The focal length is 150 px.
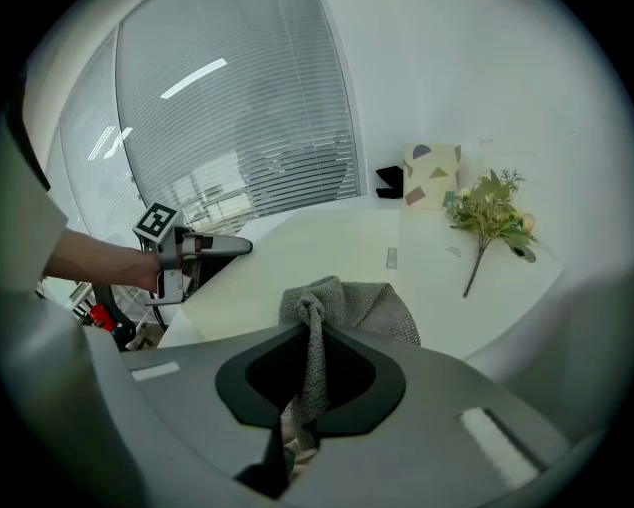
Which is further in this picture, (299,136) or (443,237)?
(299,136)

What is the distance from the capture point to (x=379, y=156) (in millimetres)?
499

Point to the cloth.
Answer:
(342,310)

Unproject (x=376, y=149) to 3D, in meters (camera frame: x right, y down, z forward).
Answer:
(0.227, -0.399, 0.486)

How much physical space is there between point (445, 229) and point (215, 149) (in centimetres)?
82.3

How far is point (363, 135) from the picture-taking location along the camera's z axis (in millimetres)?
461

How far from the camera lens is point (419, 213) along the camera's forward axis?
0.365m

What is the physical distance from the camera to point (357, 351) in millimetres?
67

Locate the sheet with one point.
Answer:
(297, 259)

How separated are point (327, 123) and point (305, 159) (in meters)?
0.165

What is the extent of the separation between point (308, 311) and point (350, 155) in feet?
2.073

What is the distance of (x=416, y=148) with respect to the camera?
0.309 m

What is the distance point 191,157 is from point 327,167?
1.958 ft

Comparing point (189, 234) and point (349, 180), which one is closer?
point (189, 234)

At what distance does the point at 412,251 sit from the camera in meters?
0.249

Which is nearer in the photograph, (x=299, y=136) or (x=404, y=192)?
(x=404, y=192)

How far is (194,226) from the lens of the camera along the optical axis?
0.660 metres

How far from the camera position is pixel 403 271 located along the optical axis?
217 millimetres

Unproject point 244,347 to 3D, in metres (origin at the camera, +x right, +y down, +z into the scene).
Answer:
(-0.037, 0.048, 0.066)
